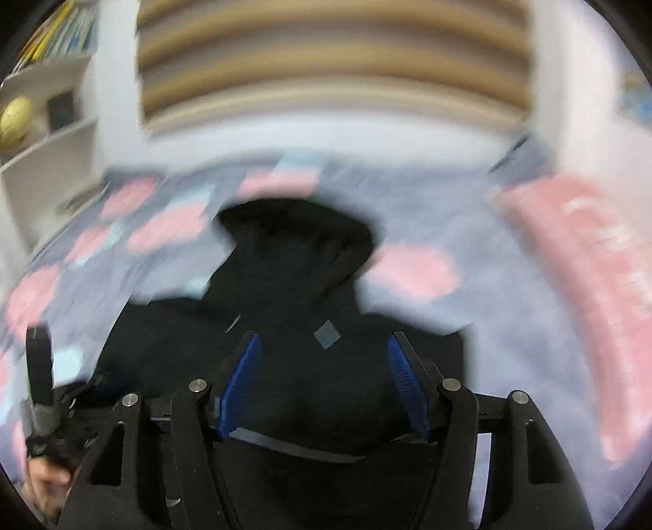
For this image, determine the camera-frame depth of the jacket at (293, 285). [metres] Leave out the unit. 0.328
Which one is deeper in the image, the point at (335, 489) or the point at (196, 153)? point at (196, 153)
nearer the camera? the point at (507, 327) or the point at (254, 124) point at (507, 327)
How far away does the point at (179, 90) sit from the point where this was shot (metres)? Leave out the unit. 0.540
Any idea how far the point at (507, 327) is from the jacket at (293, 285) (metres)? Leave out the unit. 0.307
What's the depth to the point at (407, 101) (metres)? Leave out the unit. 0.540
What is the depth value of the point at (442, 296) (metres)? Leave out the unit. 0.336
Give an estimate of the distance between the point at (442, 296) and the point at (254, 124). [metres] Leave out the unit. 0.691
